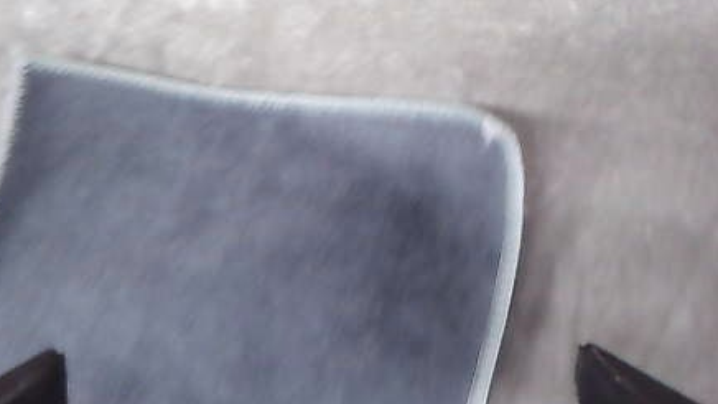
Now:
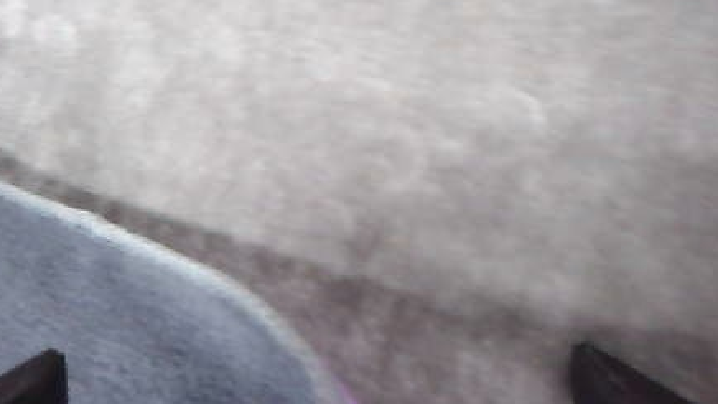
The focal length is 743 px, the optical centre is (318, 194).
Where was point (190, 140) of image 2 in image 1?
[343, 50]
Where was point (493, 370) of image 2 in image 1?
[557, 132]
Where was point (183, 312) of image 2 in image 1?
[344, 145]
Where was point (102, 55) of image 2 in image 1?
[269, 11]
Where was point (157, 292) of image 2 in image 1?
[323, 138]
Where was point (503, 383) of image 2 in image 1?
[564, 137]
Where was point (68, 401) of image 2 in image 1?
on the gripper
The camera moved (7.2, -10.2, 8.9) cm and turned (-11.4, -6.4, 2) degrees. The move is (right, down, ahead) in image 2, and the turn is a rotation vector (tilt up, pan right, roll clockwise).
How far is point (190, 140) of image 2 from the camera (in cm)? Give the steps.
Same point in image 1: (343, 50)
Lens distortion: small
Corrected for the turn = (343, 50) rotated by (11.4, 6.4, -2) degrees = (423, -117)
Shift in y = -117 - 140 = -257 px
Pixels from centre = -117 - 194 = -311 px
Depth = (focal length * move down - pixels from centre * move ahead) / shift = (743 * (-10.2) - (-311) * 8.9) / (-257) = (-7578.6 - (-2767.9)) / (-257) = -4810.7 / (-257) = 18.7 cm
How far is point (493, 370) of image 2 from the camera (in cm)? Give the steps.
Same point in image 1: (557, 132)
Lens distortion: small
Corrected for the turn = (557, 132) rotated by (11.4, 6.4, -2) degrees = (659, -39)
Shift in y = -39 - 370 = -409 px
Pixels from centre = -39 - 194 = -233 px
Depth = (focal length * move down - pixels from centre * move ahead) / shift = (743 * (-10.2) - (-233) * 8.9) / (-409) = (-7578.6 - (-2073.7)) / (-409) = -5504.9 / (-409) = 13.5 cm
